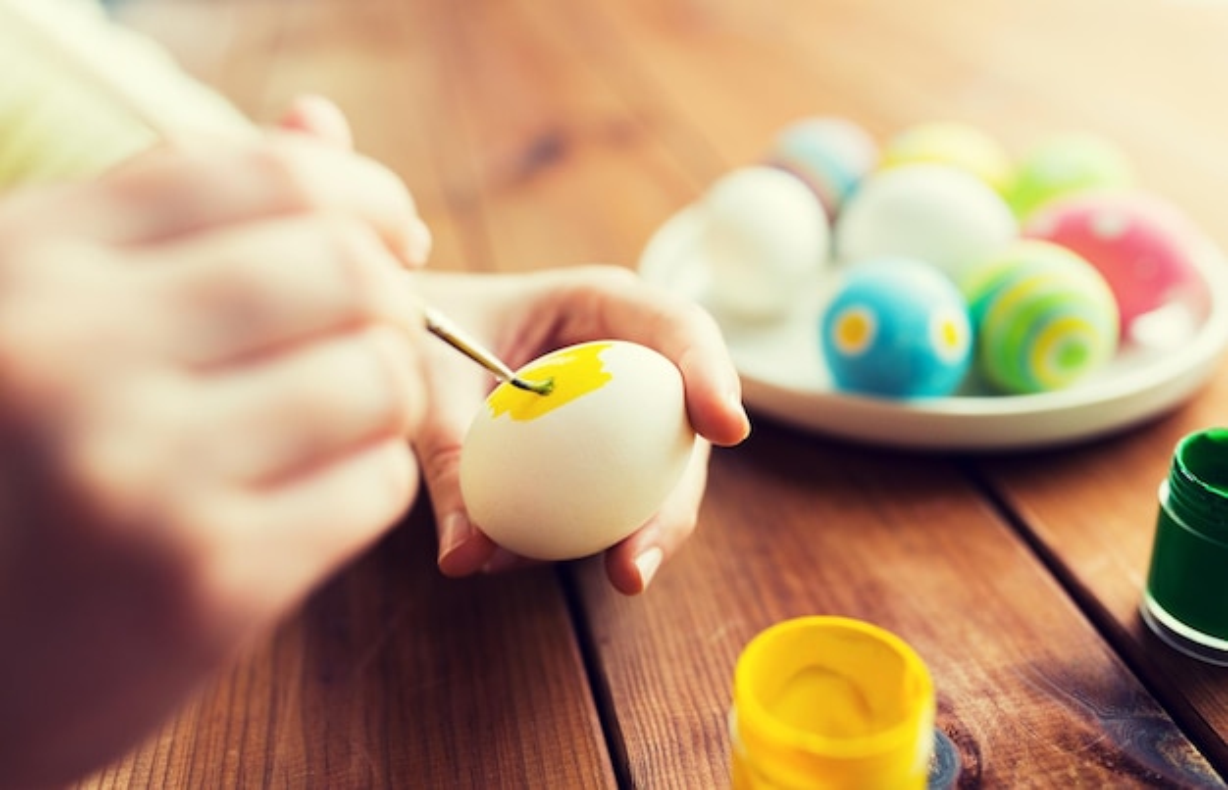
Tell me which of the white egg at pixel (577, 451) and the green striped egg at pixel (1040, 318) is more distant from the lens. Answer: green striped egg
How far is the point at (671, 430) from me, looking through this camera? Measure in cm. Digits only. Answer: 45.3
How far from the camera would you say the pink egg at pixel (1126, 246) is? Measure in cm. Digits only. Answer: 58.2
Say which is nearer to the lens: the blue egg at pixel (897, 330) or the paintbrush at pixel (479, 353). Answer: paintbrush
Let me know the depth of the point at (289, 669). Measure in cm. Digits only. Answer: 46.9
